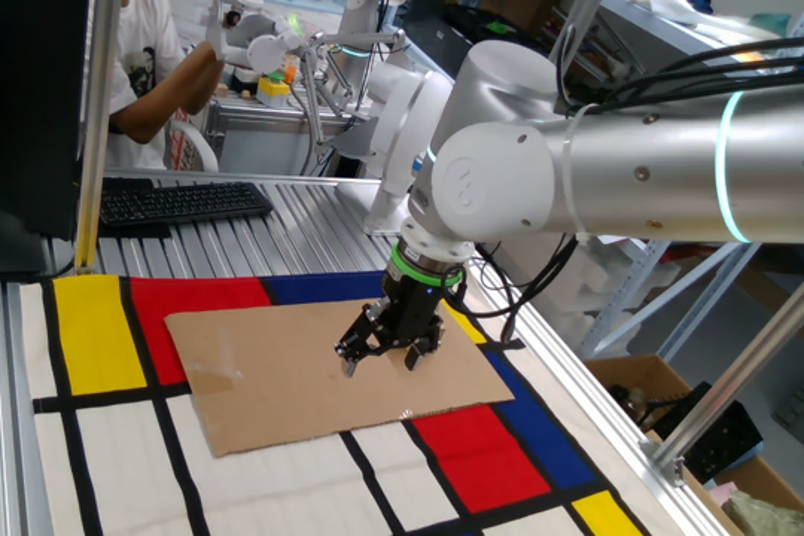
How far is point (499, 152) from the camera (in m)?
0.522
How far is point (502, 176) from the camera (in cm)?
52.1
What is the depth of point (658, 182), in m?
0.431
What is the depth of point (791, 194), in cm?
37.8
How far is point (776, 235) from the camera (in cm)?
40.8
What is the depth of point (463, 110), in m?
0.672
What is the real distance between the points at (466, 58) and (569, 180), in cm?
24.2
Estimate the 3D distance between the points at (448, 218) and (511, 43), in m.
0.185
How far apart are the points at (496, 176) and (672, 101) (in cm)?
13.0
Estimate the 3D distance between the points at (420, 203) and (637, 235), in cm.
29.4
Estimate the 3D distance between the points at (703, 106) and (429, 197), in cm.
33.4
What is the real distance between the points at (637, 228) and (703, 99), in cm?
9.1
